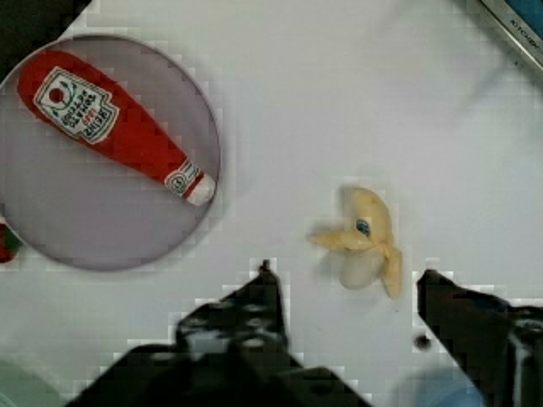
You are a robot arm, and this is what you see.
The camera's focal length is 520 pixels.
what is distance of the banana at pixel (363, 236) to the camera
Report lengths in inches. 21.7
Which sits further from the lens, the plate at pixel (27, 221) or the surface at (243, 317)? plate at pixel (27, 221)
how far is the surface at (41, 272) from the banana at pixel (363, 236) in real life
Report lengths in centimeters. 34.1
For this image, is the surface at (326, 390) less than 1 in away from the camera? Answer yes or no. no
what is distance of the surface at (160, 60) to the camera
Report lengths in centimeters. 53.6
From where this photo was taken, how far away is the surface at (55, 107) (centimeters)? 47.9
